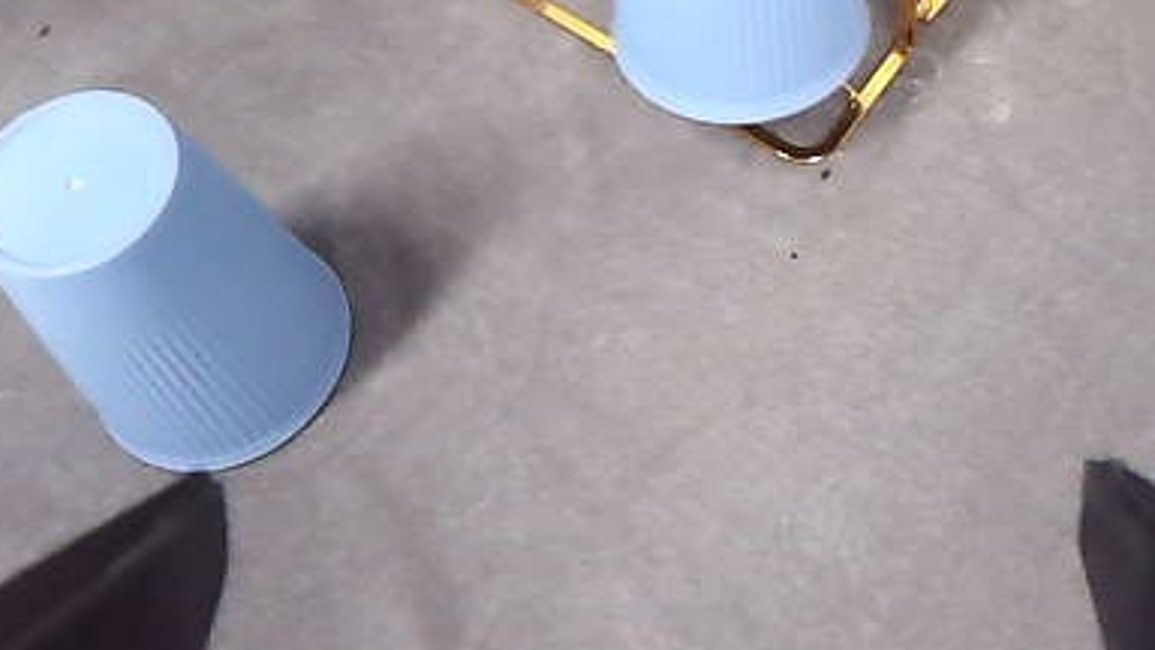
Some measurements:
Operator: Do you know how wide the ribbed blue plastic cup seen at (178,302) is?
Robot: 2.8 inches
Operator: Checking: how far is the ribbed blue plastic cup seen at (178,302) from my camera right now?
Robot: 14.2 inches
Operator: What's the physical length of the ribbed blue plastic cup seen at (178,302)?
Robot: 4.9 inches
